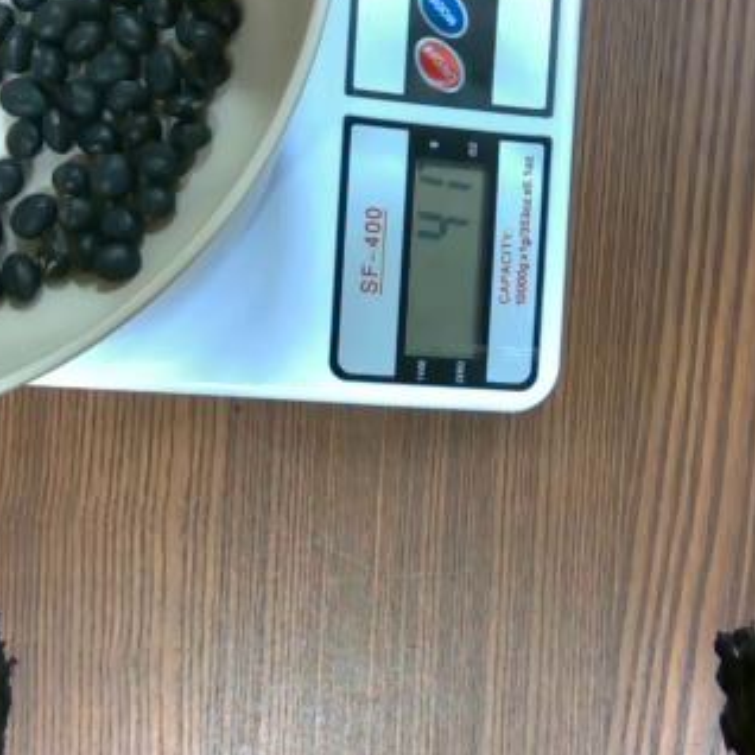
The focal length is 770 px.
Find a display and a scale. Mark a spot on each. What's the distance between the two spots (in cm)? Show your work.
Display: at (442, 335), depth ≈ 20.3 cm
Scale: at (378, 297), depth ≈ 20.0 cm
Offset across the image ≈ 1.9 cm
Depth offset = 20.3 − 20.0 = 0.3 cm
Straight-line distance = √(offset across the image² + depth offset²) = √(1.9² + 0.3²) = 1.9 cm
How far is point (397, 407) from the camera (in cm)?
20.3
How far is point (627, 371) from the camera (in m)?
0.223
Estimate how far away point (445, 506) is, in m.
0.223
